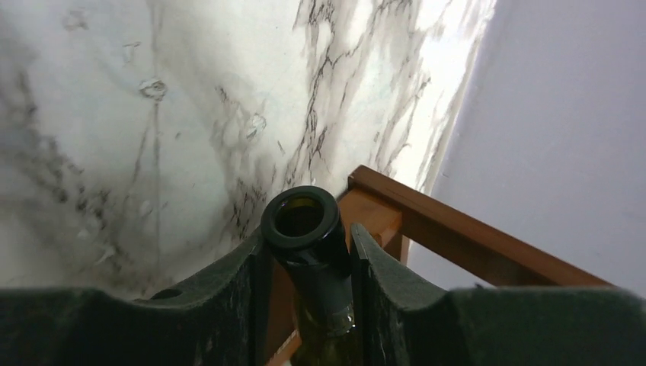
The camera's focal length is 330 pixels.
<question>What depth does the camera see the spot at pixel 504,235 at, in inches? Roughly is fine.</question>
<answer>7</answer>
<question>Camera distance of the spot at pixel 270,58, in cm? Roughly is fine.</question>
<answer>13</answer>
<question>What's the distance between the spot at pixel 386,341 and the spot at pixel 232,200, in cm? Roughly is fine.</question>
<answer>10</answer>
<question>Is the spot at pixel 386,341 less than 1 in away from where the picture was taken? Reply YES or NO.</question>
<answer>NO.</answer>
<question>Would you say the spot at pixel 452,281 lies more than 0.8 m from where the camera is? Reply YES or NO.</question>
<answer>NO.</answer>
